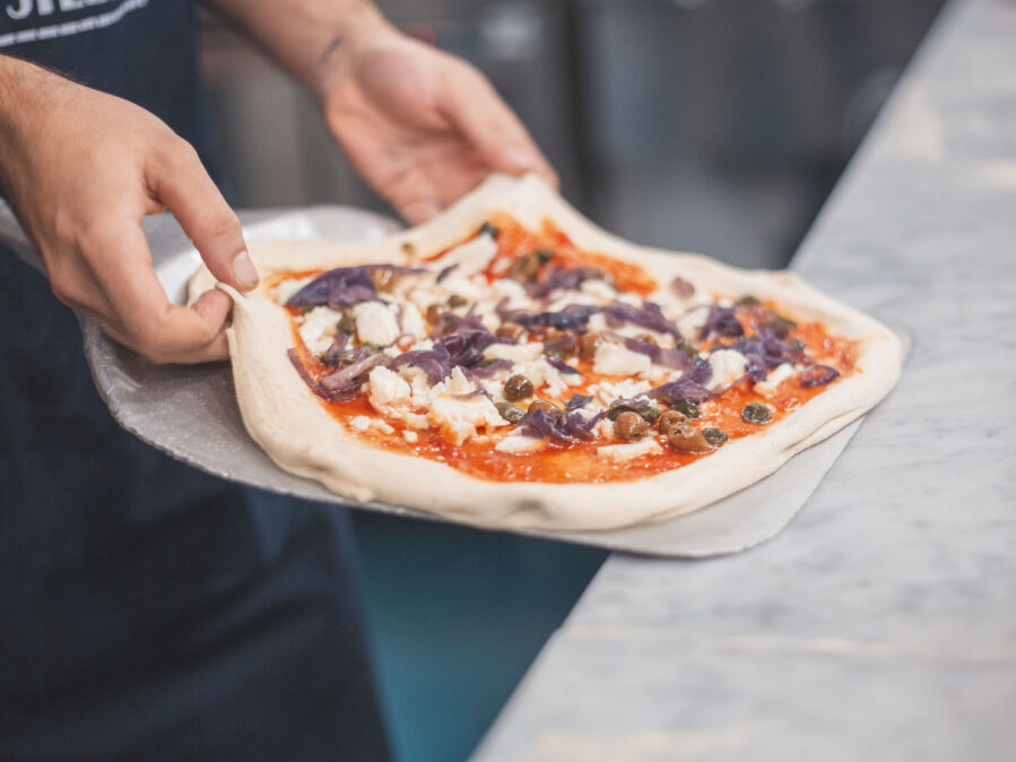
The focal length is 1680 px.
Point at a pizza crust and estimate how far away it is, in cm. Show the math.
Position in the image: (519, 501)
Edge pixels: (236, 379), (884, 390)
Apparent span = sqrt((884 - 236)**2 + (390 - 379)**2) = 648 px
True span ~ 28.8 cm
Distance = focal length * true span / apparent span = 1680 * 28.8 / 648 = 74.7 cm
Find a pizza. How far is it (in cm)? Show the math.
Position in the image: (538, 367)
Edge pixels: (231, 356), (891, 384)
Apparent span = sqrt((891 - 231)**2 + (384 - 356)**2) = 661 px
True span ~ 31.2 cm
Distance = focal length * true span / apparent span = 1680 * 31.2 / 661 = 79.3 cm
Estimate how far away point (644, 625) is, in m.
0.642
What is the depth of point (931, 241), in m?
0.995
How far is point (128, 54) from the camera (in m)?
0.901
